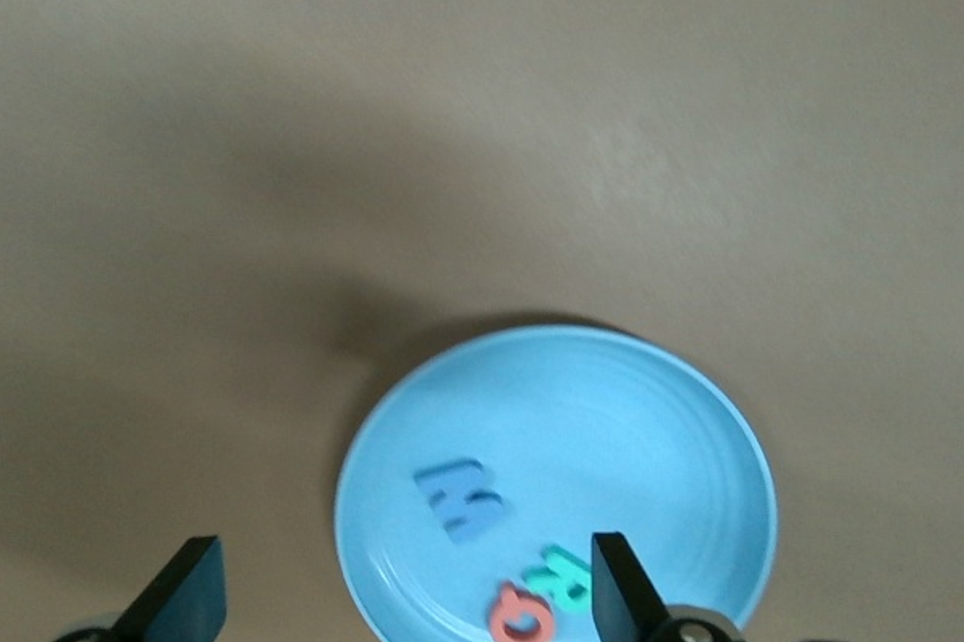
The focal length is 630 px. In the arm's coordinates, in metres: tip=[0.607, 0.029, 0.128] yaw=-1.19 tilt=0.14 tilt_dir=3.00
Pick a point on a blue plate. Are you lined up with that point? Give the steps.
Blue plate: at (608, 409)
Going straight down, the gripper lands at: (441, 387)
Gap right in the picture: about 0.077 m
Gap up in the picture: about -0.013 m
Picture right, in the arm's axes = (cos(yaw), sin(yaw)) = (cos(-1.19), sin(-1.19)) = (0.372, -0.928)
Picture up, in the arm's axes = (-sin(yaw), cos(yaw)) = (0.928, 0.372)
Move = gap right * picture right + gap up * picture up = 0.077 * (0.372, -0.928) + (-0.013) * (0.928, 0.372) = (0.017, -0.076) m
Target = tip + move = (0.607, 0.029) + (0.017, -0.076) = (0.624, -0.047) m
Distance to move = sqrt(0.017^2 + (-0.076)^2) = 0.078 m
Lined up (within 0.02 m)? 0.078 >= 0.02, so no
